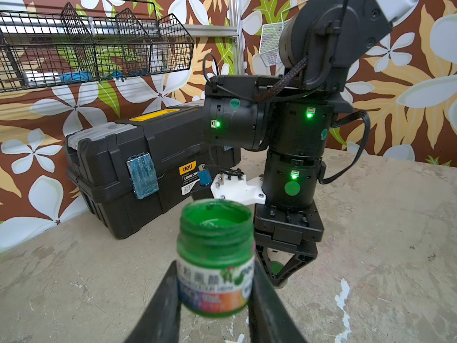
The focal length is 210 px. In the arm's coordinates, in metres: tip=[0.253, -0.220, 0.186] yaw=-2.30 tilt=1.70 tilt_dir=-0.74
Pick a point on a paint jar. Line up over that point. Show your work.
Paint jar: pixel (215, 261)
Spot straight below the gripper: (217, 272)
Error right in the image ≈ 0.002 m
Error up in the image ≈ -0.019 m (measured in the arm's xy plane; from this camera angle, the point appears above the landing spot)
Image right, in the arm's axes = (cos(yaw), sin(yaw)) = (cos(-2.30), sin(-2.30)) = (-0.666, -0.746)
Image up, in the arm's axes = (-sin(yaw), cos(yaw)) = (0.746, -0.666)
Move = error right · image right + error up · image up = 0.002 · (-0.666, -0.746) + (-0.019) · (0.746, -0.666) = (-0.016, 0.011) m
Goal = tip + move = (0.253, -0.220) + (-0.016, 0.011) = (0.237, -0.209) m
Distance to move = √((-0.016)² + 0.011²) = 0.019 m
Lined up already (within 0.02 m)? 0.019 < 0.02, so yes
